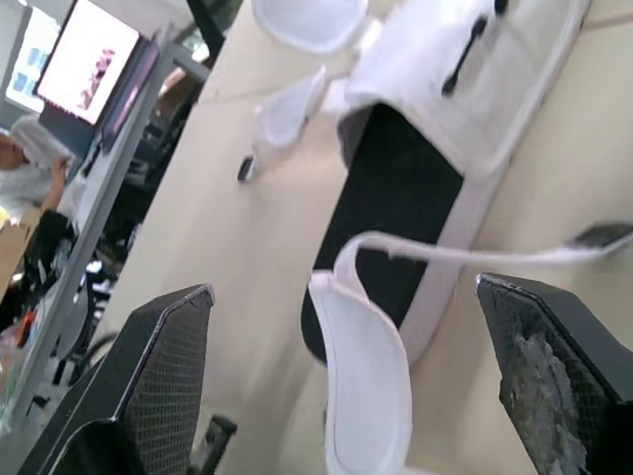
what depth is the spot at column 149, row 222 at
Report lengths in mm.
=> 675 mm
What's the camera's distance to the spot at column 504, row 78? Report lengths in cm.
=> 20.9 cm
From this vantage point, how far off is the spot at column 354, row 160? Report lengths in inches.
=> 10.8 in
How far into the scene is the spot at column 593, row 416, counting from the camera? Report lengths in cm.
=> 6.1 cm
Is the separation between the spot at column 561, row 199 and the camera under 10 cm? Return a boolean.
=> False
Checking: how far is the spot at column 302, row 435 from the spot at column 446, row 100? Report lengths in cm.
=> 20.0 cm
